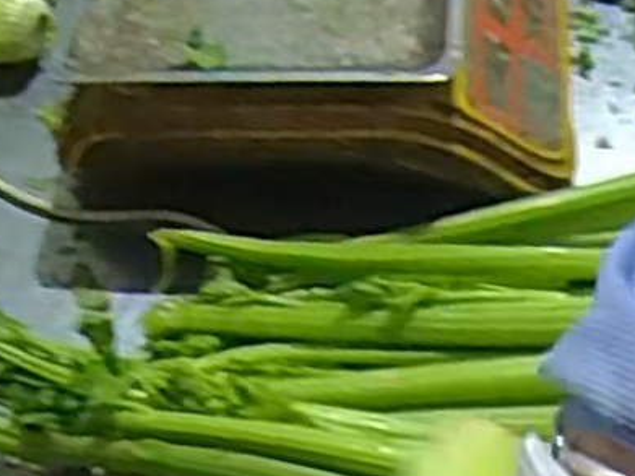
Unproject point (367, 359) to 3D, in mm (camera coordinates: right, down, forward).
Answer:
(27, 66, 644)

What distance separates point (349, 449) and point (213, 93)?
9.51 inches

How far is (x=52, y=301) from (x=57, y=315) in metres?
0.011

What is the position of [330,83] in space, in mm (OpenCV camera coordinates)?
(8, -90, 681)

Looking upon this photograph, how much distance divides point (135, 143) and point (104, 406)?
0.207 meters

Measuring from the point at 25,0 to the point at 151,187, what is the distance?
0.216m

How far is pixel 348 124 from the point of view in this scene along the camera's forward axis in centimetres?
70.1

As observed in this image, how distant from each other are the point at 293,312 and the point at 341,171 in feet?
0.353

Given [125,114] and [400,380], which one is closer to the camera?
[400,380]

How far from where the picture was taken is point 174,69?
70.6 cm

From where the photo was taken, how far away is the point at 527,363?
1.998 feet

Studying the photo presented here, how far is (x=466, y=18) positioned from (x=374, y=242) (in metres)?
0.160

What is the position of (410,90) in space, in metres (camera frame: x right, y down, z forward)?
(0.054, -0.086, 0.683)

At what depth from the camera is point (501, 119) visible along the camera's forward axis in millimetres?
708

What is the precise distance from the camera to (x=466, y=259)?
657 mm

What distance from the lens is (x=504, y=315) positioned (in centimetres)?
64.3

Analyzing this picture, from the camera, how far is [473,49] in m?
0.721

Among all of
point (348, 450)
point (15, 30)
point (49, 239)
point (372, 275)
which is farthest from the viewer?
point (15, 30)

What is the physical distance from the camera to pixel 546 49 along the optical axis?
80.1 centimetres

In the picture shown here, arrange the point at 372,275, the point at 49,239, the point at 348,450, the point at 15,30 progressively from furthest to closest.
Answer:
the point at 15,30
the point at 49,239
the point at 372,275
the point at 348,450

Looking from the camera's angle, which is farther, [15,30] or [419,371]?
[15,30]

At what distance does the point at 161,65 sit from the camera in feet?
2.355

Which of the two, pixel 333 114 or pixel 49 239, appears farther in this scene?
pixel 49 239
